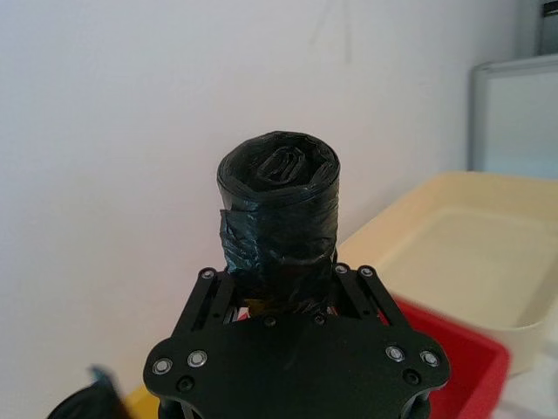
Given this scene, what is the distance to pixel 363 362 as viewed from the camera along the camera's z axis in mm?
100

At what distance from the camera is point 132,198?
1.112 feet

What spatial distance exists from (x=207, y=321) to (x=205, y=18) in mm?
312

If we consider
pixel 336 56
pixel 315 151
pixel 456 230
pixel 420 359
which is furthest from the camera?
pixel 456 230

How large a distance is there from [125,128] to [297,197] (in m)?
0.263

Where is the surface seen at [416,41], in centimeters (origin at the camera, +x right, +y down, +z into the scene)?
(24.5, -30.0, 60.4)

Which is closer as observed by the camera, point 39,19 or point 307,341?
point 307,341

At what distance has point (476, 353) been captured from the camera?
0.306 metres

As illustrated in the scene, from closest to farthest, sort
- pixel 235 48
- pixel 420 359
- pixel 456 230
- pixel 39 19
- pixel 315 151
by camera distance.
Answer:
1. pixel 420 359
2. pixel 315 151
3. pixel 39 19
4. pixel 235 48
5. pixel 456 230

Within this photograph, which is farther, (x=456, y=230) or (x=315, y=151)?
(x=456, y=230)

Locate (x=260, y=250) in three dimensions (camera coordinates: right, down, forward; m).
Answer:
(-0.007, 0.015, 0.129)

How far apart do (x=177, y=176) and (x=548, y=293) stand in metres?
0.499

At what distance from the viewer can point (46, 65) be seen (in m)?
0.271

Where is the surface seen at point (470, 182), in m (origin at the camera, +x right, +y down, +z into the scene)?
(0.372, -0.056, 0.659)

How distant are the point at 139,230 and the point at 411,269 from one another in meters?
0.406

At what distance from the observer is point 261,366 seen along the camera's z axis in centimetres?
10.0

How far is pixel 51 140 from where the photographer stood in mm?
287

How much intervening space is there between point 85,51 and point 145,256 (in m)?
0.197

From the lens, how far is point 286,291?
13.9 cm

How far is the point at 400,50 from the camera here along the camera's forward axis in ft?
1.893

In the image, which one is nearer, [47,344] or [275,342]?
[275,342]

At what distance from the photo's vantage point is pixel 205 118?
36.7 cm

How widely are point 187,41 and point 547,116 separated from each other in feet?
2.476
